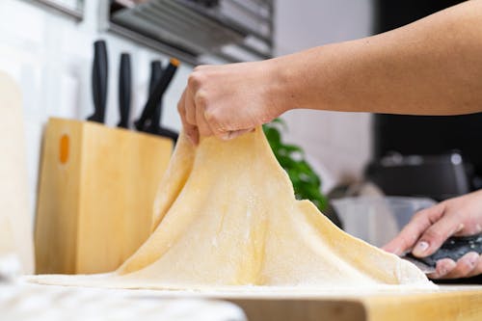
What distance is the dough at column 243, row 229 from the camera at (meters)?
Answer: 1.018 meters.
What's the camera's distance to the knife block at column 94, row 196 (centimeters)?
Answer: Its depth is about 125.6 centimeters.
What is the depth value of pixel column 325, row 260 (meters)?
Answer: Around 0.959 meters.
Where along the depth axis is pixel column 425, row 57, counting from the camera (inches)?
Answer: I'd say 36.8 inches.
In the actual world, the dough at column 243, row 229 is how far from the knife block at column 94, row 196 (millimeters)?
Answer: About 309 millimeters.
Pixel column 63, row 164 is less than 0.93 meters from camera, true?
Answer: Nope
